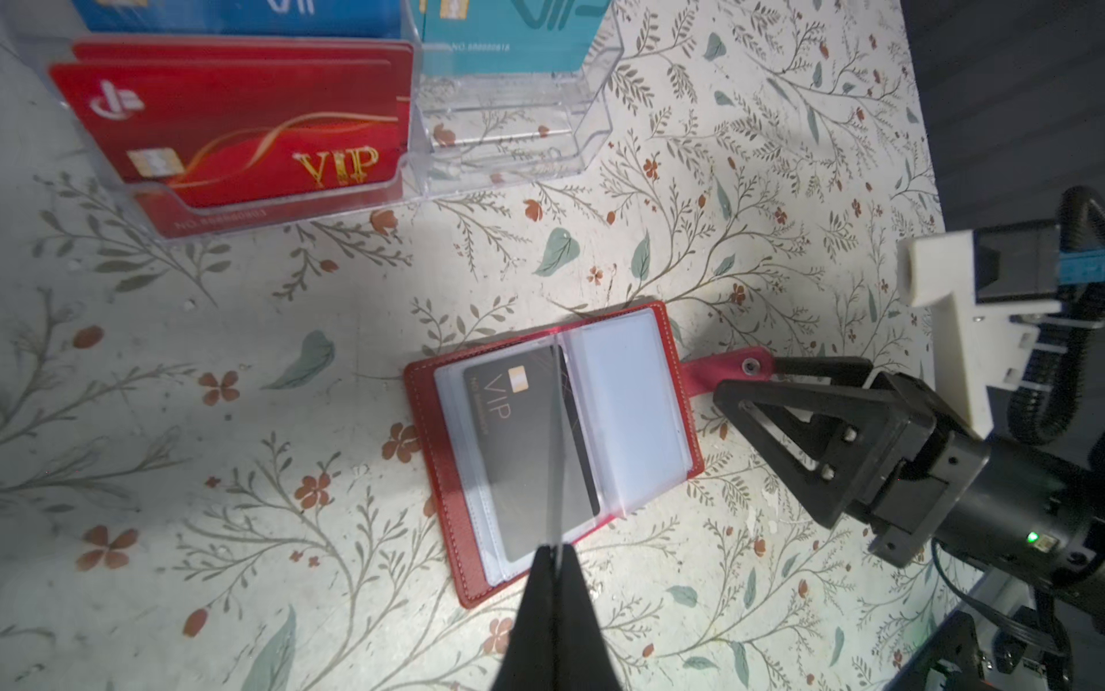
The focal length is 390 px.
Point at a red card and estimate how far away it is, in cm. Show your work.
Location: (243, 131)
Edge pixels: (227, 62), (228, 204)
Size in pixels = sqrt((228 - 227)^2 + (204 - 62)^2) = 142 px
Physical size: about 4.5 cm
Distance = focal length * physical size / size in pixels = 390 * 4.5 / 142 = 12.4 cm
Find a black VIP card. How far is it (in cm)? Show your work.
Location: (515, 390)
Edge pixels: (511, 356), (548, 514)
Size in pixels = sqrt((548 - 511)^2 + (514 - 356)^2) = 162 px
Physical size: about 7.4 cm
Distance = focal length * physical size / size in pixels = 390 * 7.4 / 162 = 17.8 cm
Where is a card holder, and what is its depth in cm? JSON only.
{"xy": [593, 375], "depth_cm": 20.9}
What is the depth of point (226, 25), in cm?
11.8
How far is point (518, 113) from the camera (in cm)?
21.5
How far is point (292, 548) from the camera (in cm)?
14.8
